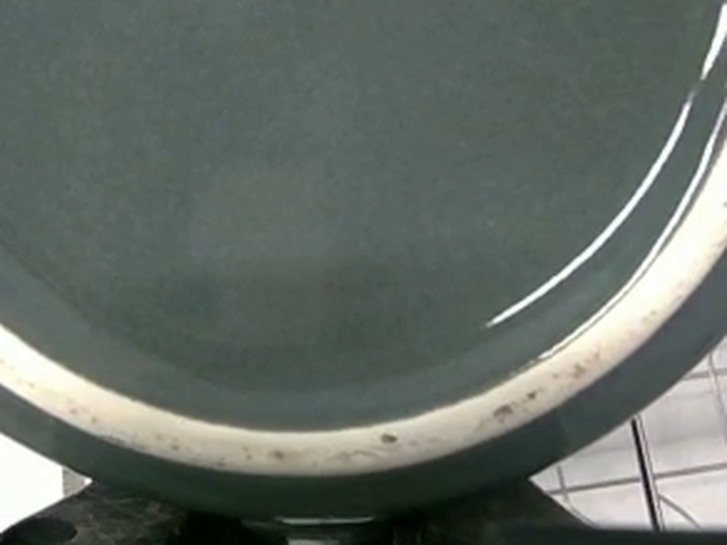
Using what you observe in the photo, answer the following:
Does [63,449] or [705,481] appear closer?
[63,449]

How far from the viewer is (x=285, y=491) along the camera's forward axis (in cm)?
7.8

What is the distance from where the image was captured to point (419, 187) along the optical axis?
0.248 ft

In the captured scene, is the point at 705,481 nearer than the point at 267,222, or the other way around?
the point at 267,222

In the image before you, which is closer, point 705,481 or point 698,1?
point 698,1

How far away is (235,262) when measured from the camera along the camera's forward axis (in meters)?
0.077

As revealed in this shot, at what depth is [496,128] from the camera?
7.5 centimetres

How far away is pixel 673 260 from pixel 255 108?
0.112 feet

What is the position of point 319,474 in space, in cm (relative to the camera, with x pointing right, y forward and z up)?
(-0.3, 7.7, -1.6)

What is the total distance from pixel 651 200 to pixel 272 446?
3.5 cm

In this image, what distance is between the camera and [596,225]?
76 mm

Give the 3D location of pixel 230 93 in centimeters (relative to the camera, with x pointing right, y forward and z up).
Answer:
(-1.0, 7.5, 1.4)

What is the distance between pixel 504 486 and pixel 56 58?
50mm

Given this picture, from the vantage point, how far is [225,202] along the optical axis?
7.6 centimetres

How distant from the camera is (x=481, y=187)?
75 mm

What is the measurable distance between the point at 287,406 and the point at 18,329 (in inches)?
0.86

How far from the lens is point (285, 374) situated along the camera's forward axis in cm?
7.8

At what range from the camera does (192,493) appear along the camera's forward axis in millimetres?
81

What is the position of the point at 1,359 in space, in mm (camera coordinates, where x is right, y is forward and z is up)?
(-28, 77, -7)

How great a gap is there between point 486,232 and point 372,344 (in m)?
0.013

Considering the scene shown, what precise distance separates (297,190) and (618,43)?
0.089 ft
